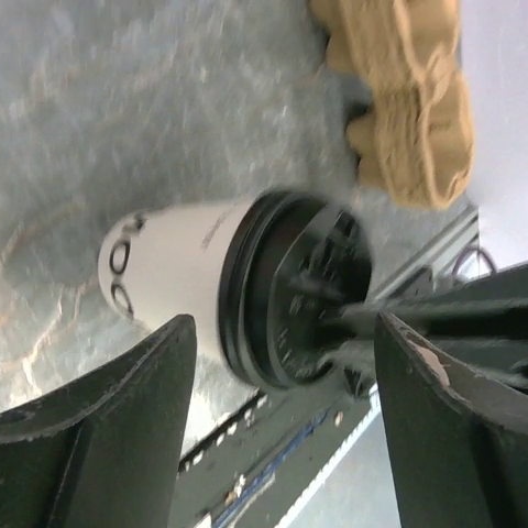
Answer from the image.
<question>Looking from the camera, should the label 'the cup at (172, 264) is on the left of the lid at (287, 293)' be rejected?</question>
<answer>no</answer>
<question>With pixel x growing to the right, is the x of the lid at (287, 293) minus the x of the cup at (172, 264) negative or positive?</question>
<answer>positive</answer>
